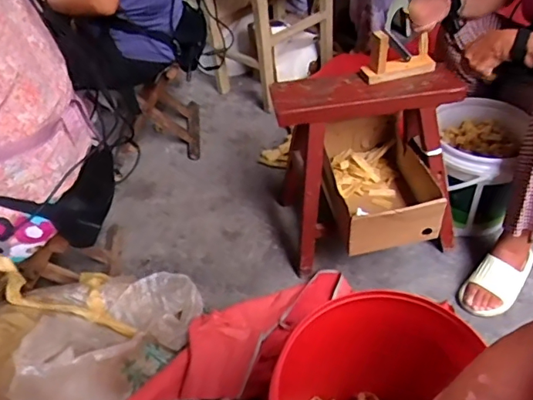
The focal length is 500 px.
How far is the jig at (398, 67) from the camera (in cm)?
103.1
